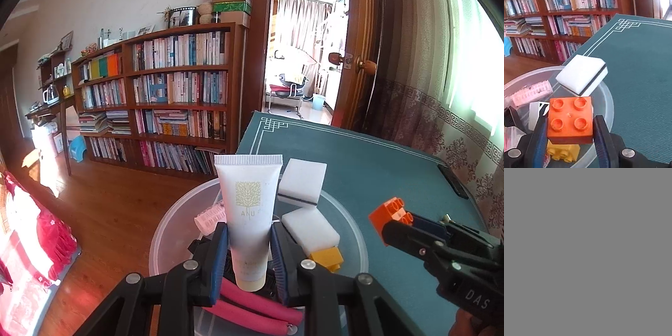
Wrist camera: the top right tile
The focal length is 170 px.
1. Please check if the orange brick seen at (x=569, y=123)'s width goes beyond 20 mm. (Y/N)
Y
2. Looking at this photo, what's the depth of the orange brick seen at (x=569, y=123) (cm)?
Around 11.4 cm
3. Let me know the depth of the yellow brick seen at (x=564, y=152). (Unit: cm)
Around 17.6 cm
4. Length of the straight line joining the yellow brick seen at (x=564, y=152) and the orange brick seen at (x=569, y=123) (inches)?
Around 3.2 in
